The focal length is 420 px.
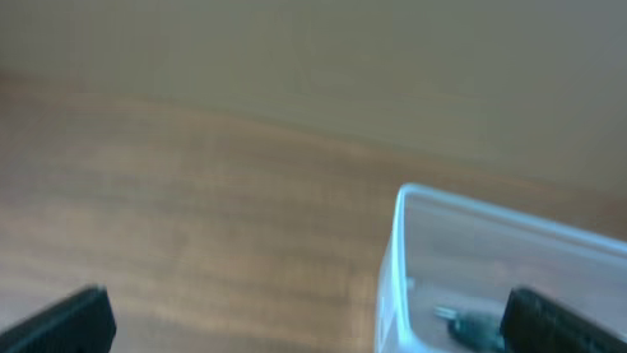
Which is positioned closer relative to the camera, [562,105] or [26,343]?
[26,343]

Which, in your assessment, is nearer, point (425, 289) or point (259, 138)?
point (425, 289)

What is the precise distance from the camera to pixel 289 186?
51.9 centimetres

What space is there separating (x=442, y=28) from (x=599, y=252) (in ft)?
1.128

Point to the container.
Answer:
(407, 250)

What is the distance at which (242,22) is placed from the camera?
1.870ft

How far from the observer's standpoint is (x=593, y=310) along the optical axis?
42.9 centimetres

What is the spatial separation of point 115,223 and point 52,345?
0.360 m

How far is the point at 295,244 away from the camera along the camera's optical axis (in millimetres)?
433

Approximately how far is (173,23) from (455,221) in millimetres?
456

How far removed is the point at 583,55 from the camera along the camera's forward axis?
1.922 ft

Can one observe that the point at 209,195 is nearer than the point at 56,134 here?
Yes

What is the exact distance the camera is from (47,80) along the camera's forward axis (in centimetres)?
61.4

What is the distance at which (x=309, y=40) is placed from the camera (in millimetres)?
582

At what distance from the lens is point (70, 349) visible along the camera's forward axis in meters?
0.080

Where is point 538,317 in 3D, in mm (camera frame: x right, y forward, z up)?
(45, 83, -28)

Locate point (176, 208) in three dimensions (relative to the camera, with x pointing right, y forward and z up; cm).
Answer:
(-14.5, 44.0, -3.4)

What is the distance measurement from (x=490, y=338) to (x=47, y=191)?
44.9cm
